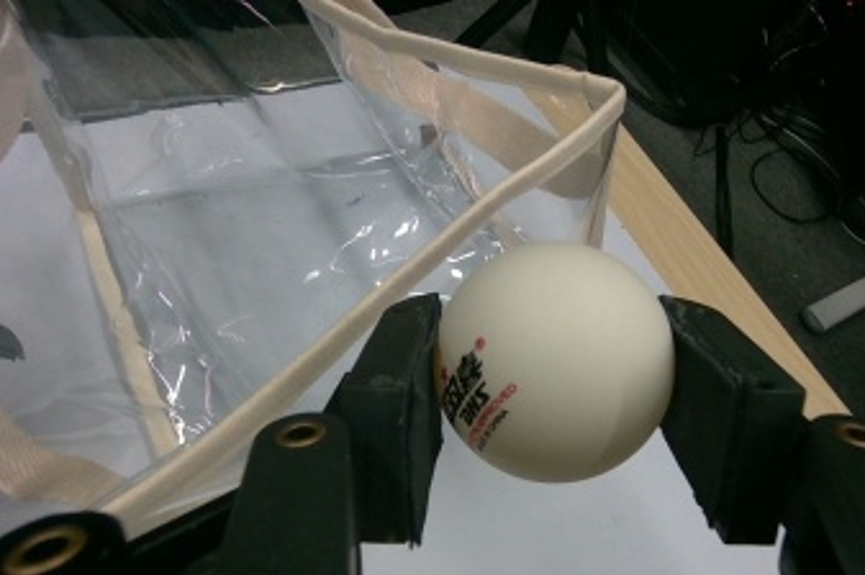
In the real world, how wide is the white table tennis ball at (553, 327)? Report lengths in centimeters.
About 3.6 cm.
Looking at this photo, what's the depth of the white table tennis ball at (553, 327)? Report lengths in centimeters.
Its depth is about 8.2 cm.
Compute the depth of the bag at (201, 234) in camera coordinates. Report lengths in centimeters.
The bag at (201, 234) sits about 34.8 cm away.
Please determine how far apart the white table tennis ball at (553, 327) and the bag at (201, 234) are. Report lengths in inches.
Approximately 13.2 in.
